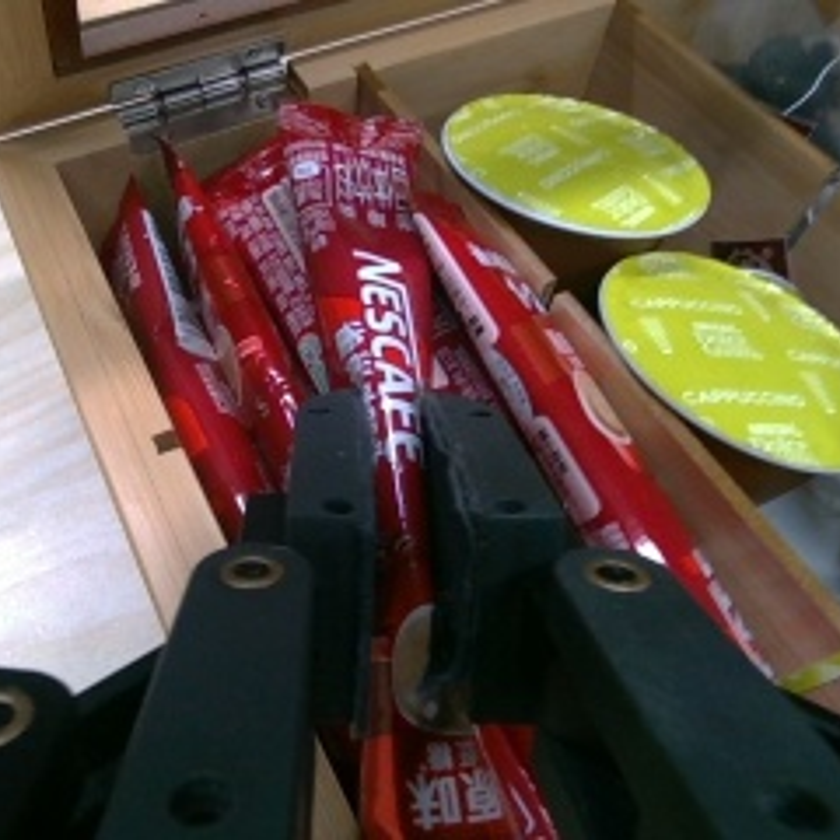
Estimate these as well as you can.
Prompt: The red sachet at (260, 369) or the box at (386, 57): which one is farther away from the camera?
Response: the box

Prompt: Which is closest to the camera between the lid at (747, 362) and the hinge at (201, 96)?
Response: the lid

